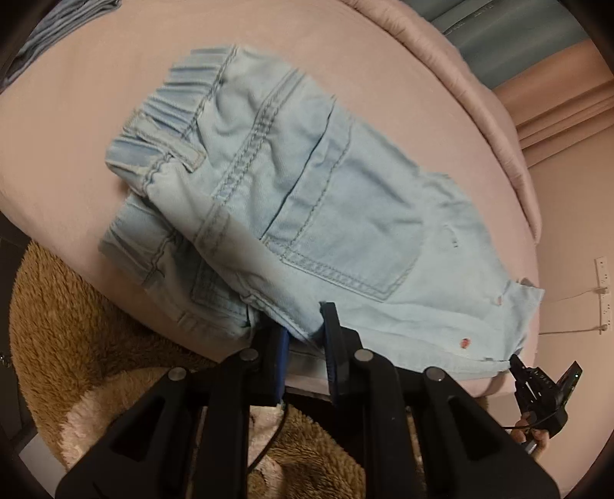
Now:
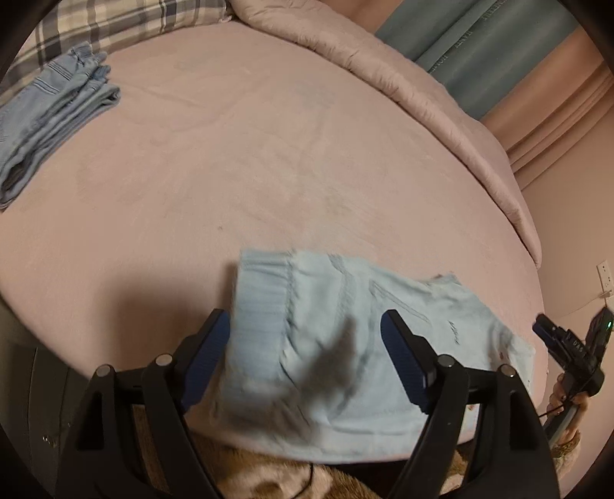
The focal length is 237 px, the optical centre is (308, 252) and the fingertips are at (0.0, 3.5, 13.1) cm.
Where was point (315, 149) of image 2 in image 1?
[302, 41]
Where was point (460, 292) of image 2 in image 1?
[456, 191]
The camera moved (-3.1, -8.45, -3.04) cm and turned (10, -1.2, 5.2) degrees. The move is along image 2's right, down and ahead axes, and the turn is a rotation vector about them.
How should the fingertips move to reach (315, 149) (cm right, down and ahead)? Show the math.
In image 1: (302, 41)
Lens distortion: too large to triangulate
Estimated depth ≈ 26.2 cm
Right of the camera ≈ 0.8 cm
Down from the camera ≈ -12.1 cm
From the fingertips = (right, down, depth) - fingertips = (0.8, -12.1, 26.2) - (0.0, 3.5, 13.1) = (0.8, -15.6, 13.1) cm
Between the fingers? no
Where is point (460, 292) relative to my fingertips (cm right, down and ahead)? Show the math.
In image 1: (456, 191)
Lens distortion: too large to triangulate
Estimated depth ≈ 23.6 cm
Right of the camera ≈ 18.0 cm
Down from the camera ≈ 4.8 cm
From the fingertips = (right, down, depth) - fingertips = (18.0, 4.8, 23.6) - (0.0, 3.5, 13.1) = (18.0, 1.3, 10.5) cm
Between the fingers? no
